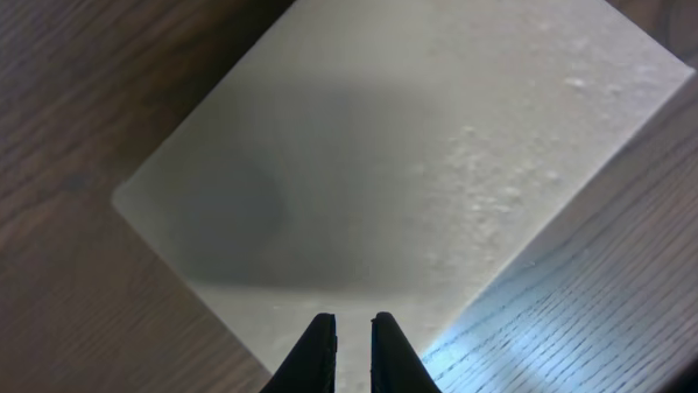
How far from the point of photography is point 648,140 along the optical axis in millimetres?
255

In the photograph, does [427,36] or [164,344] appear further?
[164,344]

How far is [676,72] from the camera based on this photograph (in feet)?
0.448

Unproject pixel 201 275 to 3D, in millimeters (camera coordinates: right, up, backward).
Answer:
(-61, -33, -157)

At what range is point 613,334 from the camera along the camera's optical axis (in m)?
0.258

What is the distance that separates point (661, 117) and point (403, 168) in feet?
0.731

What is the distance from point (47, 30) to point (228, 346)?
254 mm

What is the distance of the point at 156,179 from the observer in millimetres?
159

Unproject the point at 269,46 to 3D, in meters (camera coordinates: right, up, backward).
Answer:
(-0.033, 0.063, -0.158)

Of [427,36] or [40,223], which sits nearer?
[427,36]

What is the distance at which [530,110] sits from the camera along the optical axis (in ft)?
0.473

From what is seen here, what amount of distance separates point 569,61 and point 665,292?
0.212 meters

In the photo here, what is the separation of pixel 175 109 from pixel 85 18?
90 millimetres

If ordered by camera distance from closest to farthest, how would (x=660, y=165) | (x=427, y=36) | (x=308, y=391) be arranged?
(x=308, y=391)
(x=427, y=36)
(x=660, y=165)

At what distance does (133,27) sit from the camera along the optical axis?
0.261m

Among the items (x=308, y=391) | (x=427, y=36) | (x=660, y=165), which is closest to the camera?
(x=308, y=391)

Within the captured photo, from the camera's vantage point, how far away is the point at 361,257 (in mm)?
151

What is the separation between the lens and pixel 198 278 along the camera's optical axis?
157mm

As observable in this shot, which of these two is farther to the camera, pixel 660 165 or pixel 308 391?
pixel 660 165

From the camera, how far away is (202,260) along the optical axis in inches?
6.17

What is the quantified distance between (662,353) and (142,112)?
398 mm

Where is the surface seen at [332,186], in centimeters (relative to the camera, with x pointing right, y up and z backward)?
(-0.7, 0.4, -15.3)

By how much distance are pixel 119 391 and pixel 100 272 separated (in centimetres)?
8.5
